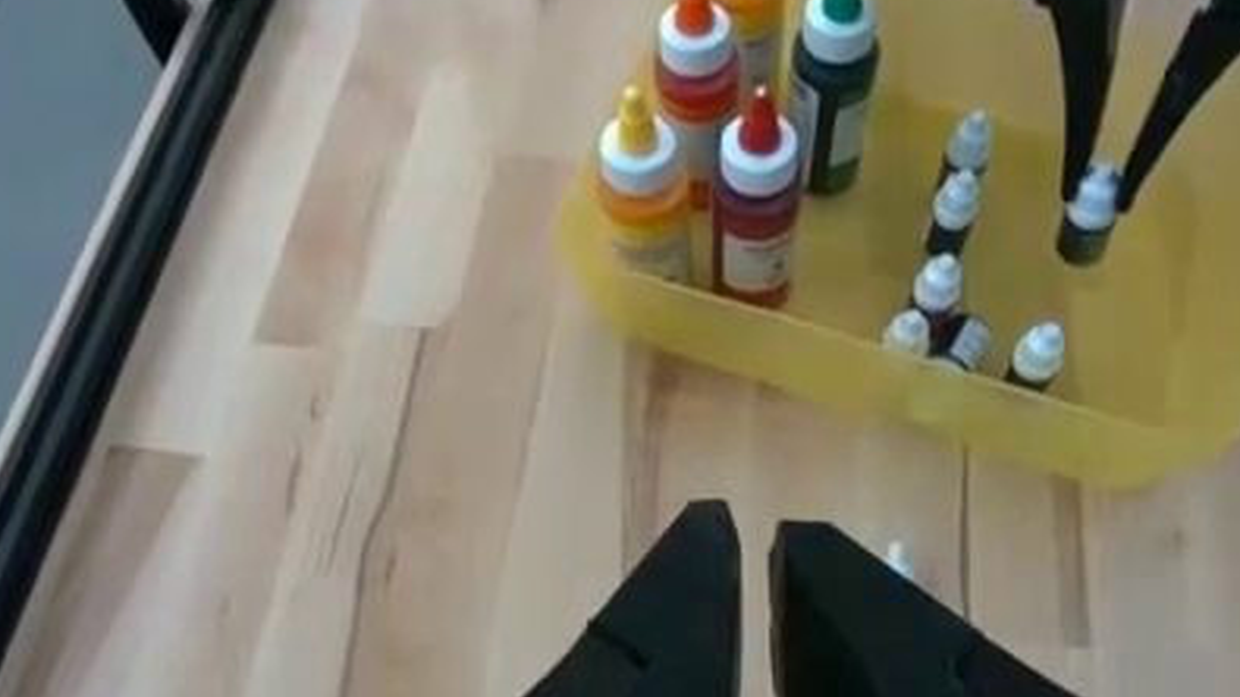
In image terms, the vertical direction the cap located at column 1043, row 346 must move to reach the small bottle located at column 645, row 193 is up.
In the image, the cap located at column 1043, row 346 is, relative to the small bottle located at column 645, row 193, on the right.
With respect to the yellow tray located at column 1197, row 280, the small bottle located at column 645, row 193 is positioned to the left in the frame.
